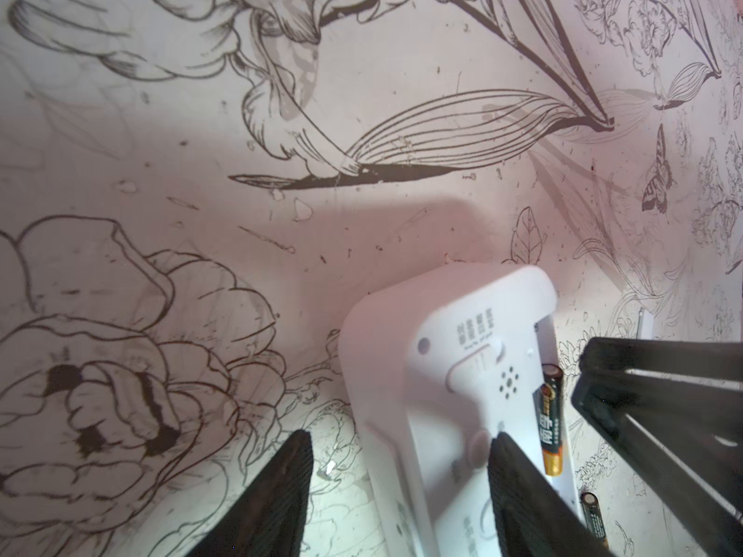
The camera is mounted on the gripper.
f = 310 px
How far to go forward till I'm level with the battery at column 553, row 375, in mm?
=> 29
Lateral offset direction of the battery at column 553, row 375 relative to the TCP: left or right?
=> right
